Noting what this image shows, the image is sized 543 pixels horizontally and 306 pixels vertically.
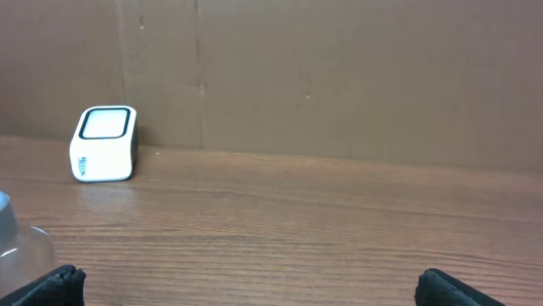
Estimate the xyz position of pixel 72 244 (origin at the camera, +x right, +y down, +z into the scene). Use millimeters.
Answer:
(-231, 107, 371)

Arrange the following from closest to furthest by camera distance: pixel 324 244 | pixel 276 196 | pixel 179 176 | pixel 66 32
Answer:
1. pixel 324 244
2. pixel 276 196
3. pixel 179 176
4. pixel 66 32

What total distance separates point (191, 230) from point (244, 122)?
0.870 feet

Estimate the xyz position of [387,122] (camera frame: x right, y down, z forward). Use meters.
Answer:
(0.203, -0.053, 0.595)

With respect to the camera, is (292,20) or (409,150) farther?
(409,150)

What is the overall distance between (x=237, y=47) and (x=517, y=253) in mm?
488

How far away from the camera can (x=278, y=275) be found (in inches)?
13.61

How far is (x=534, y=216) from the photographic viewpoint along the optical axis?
47.4 cm

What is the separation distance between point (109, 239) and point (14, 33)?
476 millimetres

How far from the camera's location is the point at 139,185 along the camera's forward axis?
1.658 feet

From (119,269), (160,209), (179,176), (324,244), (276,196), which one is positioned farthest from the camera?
(179,176)

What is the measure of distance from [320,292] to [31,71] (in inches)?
25.95

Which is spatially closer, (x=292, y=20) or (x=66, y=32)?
(x=292, y=20)

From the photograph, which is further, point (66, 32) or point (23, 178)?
point (66, 32)

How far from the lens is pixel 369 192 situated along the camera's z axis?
1.695 feet

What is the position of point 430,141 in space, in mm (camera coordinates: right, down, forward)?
(281, -20, 601)

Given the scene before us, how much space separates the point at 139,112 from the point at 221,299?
0.438 m

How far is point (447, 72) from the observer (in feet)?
1.812

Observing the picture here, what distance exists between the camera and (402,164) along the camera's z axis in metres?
0.615

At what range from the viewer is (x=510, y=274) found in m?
0.365

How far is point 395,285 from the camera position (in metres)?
0.341

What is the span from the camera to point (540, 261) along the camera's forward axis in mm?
387

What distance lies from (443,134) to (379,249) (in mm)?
303
